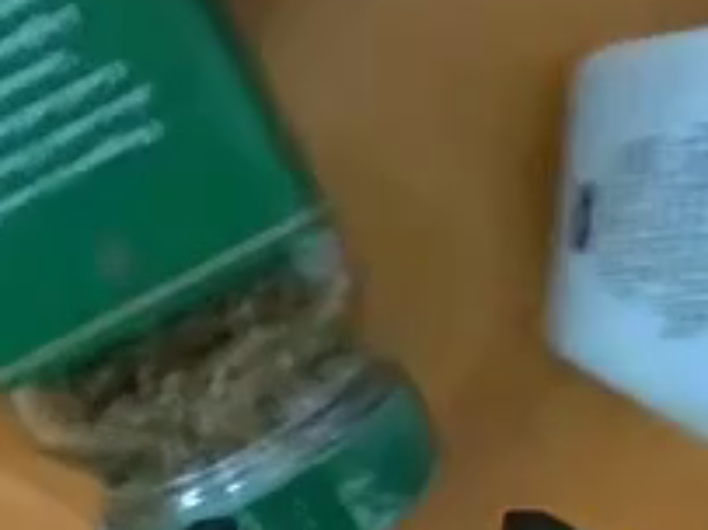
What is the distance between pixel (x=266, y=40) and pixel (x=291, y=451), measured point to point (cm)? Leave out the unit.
6.4
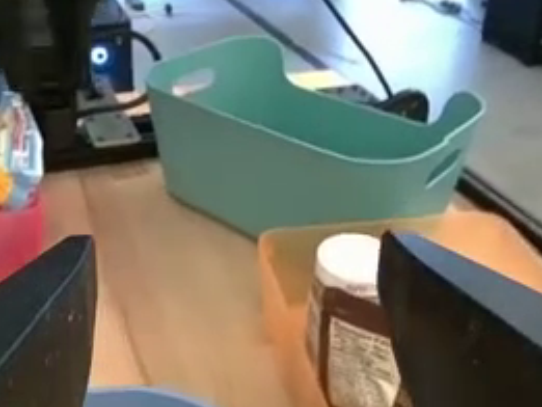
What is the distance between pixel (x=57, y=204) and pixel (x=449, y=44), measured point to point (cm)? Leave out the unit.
349.6
